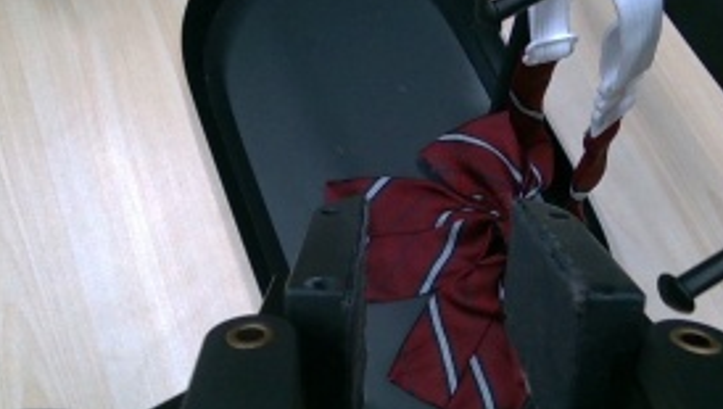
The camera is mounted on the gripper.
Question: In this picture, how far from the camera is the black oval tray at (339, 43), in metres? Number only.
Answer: 0.324

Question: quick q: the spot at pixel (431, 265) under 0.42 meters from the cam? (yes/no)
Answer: Yes.

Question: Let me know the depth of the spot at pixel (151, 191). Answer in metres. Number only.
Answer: 0.312

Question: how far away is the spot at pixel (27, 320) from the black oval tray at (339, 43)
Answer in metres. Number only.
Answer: 0.220

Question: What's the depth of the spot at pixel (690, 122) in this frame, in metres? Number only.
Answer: 0.300

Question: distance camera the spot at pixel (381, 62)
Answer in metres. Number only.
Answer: 0.319

